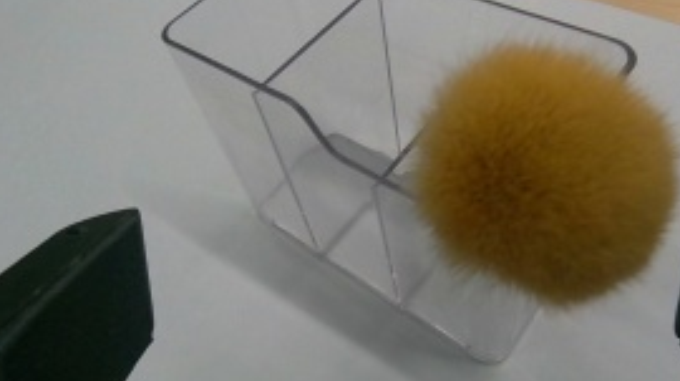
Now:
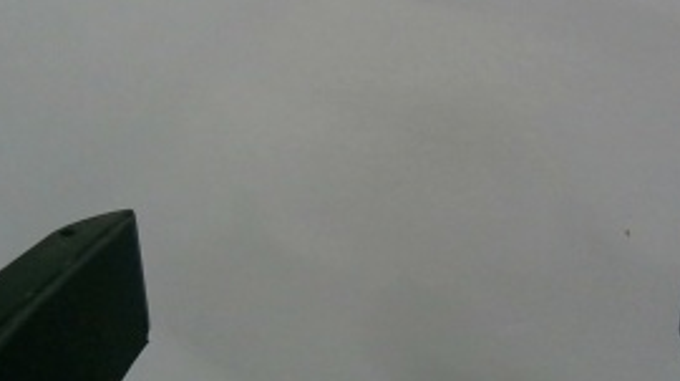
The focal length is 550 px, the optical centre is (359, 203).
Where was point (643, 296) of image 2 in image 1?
out of view
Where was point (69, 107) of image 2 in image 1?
out of view
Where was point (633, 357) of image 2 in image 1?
out of view
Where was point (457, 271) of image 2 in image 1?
out of view
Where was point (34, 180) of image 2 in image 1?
out of view
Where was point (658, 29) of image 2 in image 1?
out of view
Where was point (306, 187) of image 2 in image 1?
out of view
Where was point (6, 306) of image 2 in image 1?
on the gripper
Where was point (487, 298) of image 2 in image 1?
out of view
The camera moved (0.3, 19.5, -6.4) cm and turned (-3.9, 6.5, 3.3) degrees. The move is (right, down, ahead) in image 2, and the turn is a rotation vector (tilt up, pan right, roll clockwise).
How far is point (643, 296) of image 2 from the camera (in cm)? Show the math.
Same point in image 1: out of view, so can't triangulate
Depth by eye ≈ 15.5 cm
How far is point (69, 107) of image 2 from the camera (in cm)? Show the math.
Same point in image 1: out of view, so can't triangulate
Depth by eye ≈ 21.4 cm
